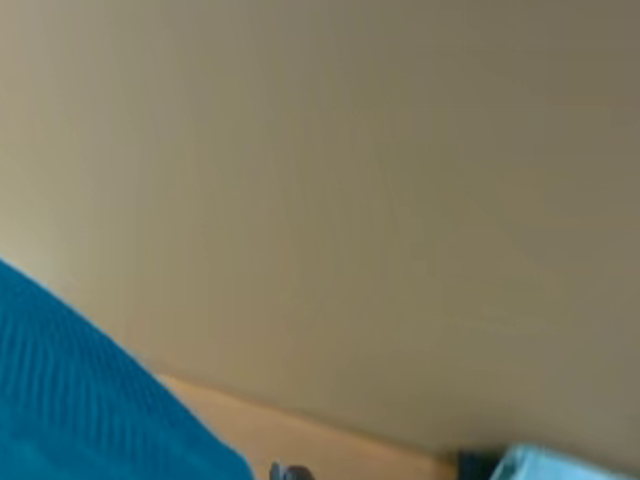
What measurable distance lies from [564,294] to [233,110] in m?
0.365

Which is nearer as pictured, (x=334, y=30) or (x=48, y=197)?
(x=334, y=30)

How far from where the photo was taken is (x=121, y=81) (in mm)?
682

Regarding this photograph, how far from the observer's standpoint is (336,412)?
84.0cm

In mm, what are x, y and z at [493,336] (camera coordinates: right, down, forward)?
(178, 100, 707)

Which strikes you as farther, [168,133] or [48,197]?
[48,197]

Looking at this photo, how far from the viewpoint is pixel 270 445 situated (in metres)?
0.816

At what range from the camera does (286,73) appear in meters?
0.622

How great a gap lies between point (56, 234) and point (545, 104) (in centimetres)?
59.0

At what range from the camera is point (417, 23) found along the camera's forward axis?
0.560 meters

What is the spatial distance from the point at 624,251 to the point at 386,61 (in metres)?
0.271

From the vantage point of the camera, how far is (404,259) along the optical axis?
690mm

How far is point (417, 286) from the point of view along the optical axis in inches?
27.65

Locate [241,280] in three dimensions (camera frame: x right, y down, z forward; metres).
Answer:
(-0.092, 0.047, 0.773)

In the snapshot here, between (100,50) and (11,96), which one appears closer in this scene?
(100,50)

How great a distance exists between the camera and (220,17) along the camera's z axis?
0.612 meters

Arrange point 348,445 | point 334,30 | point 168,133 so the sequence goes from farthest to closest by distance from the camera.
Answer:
1. point 348,445
2. point 168,133
3. point 334,30

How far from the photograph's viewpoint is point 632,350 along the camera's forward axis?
0.666 meters

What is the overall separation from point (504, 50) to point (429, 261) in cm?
22.1

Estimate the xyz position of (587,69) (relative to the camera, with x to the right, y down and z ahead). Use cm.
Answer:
(20.6, -13.3, 53.7)

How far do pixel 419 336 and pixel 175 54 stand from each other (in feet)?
1.273

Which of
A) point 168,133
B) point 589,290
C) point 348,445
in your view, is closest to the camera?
point 589,290

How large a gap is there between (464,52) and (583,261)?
224 millimetres
